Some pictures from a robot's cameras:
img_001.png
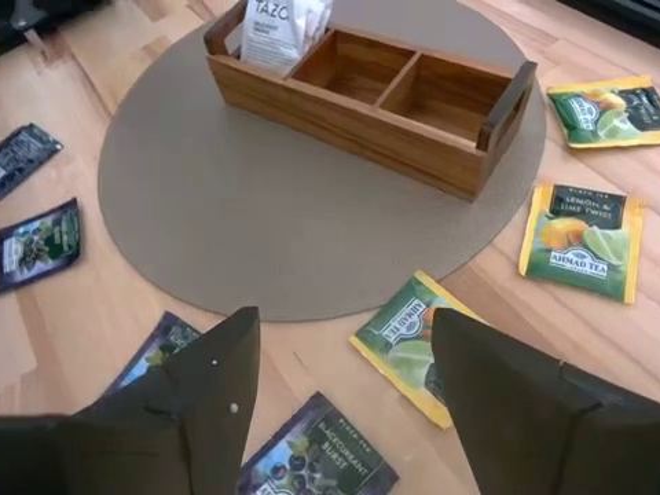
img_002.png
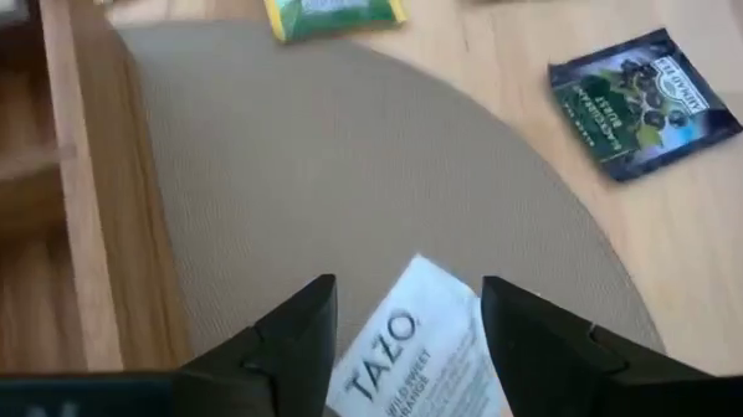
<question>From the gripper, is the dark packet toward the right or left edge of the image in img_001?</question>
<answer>Left</answer>
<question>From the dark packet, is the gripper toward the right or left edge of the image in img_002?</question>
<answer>Left</answer>
